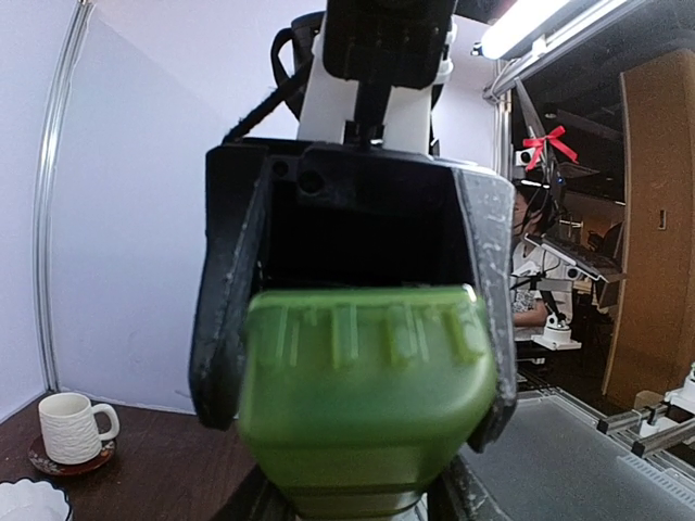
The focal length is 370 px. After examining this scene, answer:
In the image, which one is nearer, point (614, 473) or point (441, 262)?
point (441, 262)

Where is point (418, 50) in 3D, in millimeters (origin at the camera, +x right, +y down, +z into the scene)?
(19, -67, 96)

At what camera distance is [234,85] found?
2.190 ft

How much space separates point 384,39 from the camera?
0.094 metres

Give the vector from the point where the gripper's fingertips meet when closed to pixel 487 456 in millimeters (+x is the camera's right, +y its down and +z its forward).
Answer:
(228, 274, 471)

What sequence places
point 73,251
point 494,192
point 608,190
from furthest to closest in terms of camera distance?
point 608,190 > point 73,251 > point 494,192

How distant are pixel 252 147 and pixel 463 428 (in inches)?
3.77

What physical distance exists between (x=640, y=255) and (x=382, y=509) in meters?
3.010

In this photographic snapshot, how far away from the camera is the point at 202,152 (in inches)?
26.47

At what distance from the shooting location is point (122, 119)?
25.15 inches

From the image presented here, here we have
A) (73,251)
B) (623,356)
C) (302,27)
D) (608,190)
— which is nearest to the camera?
(302,27)

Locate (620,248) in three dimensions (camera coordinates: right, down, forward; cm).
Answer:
(221.3, -19.8, 253.1)

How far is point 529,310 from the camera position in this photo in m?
1.324

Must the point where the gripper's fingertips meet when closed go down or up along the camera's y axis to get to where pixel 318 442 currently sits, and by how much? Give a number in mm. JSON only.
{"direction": "up", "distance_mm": 31}

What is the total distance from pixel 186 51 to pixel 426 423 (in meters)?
0.872

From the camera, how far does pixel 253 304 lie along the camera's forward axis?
0.055 metres

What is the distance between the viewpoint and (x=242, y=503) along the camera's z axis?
2.46 inches

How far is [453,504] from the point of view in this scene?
0.214 ft

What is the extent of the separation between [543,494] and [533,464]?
0.091m

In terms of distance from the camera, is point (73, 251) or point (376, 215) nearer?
point (376, 215)

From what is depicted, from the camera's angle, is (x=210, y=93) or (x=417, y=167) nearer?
(x=417, y=167)

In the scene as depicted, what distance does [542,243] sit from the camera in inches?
25.50

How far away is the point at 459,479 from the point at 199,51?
0.863 metres

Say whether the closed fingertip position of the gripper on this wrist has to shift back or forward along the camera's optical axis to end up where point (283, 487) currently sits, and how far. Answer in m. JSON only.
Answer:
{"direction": "back", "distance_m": 0.033}

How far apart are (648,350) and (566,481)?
239.7 centimetres

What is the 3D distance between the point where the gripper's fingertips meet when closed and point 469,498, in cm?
3.7

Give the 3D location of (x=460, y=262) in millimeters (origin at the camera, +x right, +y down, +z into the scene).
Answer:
(28, -3, 96)
